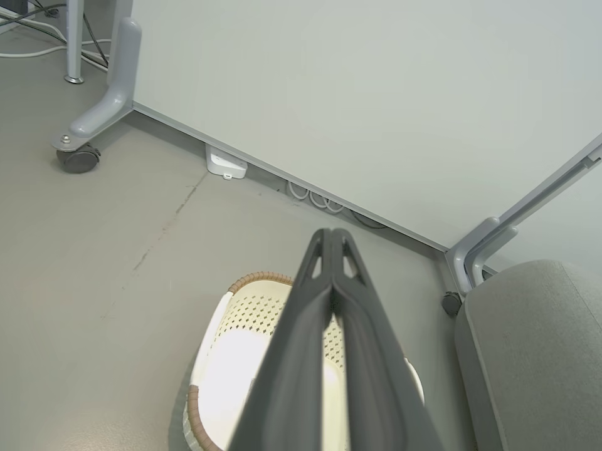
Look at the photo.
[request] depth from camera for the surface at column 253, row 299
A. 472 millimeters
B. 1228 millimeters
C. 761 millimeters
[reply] A
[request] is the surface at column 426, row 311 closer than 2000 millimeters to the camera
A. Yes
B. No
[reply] A
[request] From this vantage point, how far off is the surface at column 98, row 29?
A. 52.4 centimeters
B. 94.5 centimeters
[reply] B
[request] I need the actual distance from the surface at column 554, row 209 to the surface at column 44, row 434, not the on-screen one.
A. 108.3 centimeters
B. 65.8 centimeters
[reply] A
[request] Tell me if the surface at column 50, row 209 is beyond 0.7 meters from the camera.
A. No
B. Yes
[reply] A
